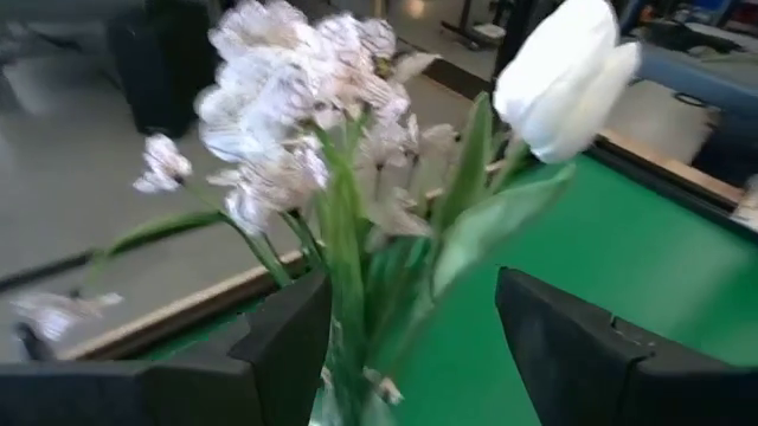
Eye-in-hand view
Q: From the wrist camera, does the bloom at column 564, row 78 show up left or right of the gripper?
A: Right
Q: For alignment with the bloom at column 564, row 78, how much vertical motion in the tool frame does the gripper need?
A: Up by 55 mm
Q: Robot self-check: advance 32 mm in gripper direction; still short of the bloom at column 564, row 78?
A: Yes
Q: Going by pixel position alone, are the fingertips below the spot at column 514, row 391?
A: No
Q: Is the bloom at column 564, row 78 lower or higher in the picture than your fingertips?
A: Higher
